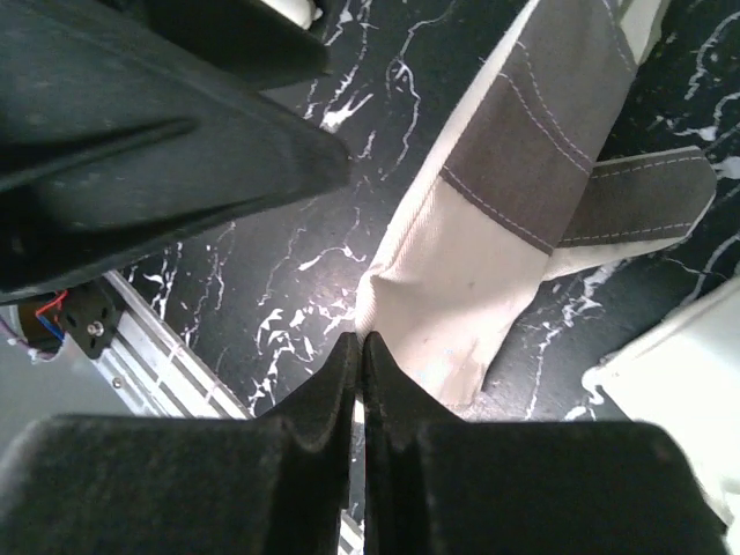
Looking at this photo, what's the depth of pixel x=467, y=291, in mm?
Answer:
182 millimeters
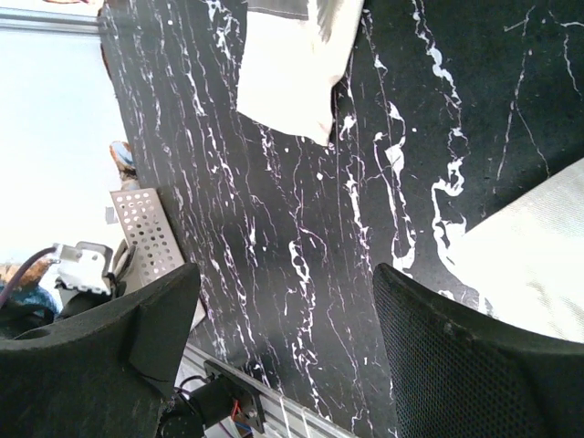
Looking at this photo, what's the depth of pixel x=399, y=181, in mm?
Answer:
242 millimeters
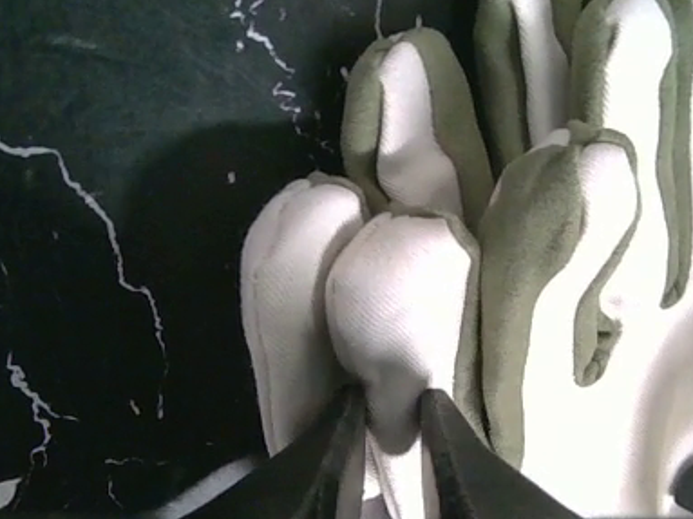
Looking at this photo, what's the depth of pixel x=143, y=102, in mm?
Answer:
115 millimeters
